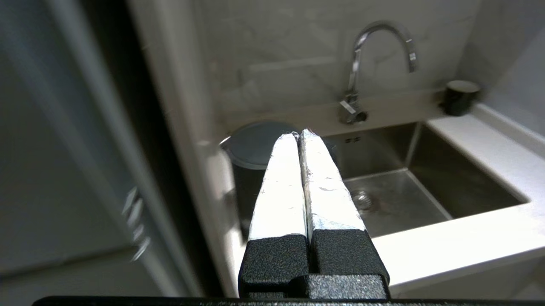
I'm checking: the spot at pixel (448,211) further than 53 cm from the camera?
yep
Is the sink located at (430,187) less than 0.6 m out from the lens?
nope
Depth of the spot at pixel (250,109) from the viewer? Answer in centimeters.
About 87.0 cm.
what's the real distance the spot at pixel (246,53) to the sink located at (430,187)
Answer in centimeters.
Estimated: 74.9 cm.
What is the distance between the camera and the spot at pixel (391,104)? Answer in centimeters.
That's 97.6 cm.
